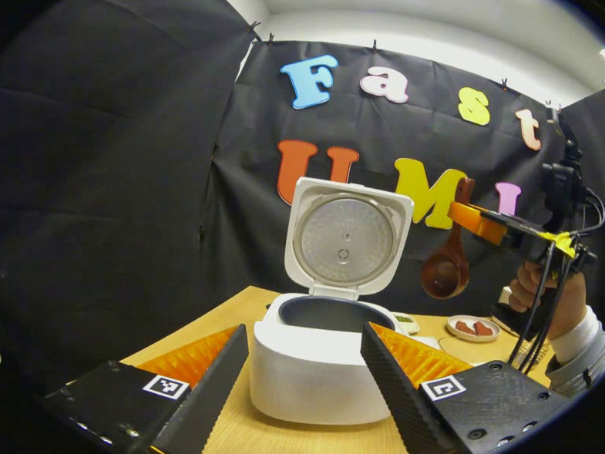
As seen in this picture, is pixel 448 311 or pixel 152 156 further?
pixel 448 311

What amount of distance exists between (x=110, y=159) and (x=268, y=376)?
0.713 metres

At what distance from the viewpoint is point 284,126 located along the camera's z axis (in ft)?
3.021

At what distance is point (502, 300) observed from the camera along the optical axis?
607mm

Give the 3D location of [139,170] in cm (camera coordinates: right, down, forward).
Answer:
(-50.1, -19.0, 61.5)

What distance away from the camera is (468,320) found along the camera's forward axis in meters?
0.629

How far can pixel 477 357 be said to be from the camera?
1.413 feet

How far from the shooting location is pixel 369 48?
84.8 cm

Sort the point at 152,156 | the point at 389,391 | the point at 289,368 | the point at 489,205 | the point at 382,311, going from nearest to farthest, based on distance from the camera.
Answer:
the point at 389,391 → the point at 289,368 → the point at 382,311 → the point at 152,156 → the point at 489,205

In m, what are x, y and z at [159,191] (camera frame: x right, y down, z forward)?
(-0.468, -0.128, 0.703)

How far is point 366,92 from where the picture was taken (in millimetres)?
870

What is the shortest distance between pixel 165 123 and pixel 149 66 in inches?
9.68

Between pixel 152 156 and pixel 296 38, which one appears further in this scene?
pixel 296 38

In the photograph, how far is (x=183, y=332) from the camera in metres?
0.409

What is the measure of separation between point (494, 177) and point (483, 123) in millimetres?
290

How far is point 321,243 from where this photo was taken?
1.485 feet

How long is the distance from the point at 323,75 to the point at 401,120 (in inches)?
16.31

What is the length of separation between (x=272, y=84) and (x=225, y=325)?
1.052 metres

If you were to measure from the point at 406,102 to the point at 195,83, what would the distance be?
0.847m

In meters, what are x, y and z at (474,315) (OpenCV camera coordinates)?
(0.780, 0.471, 0.860)

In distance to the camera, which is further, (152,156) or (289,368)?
(152,156)

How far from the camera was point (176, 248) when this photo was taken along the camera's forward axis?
0.800m

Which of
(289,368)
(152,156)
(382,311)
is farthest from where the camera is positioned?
(152,156)
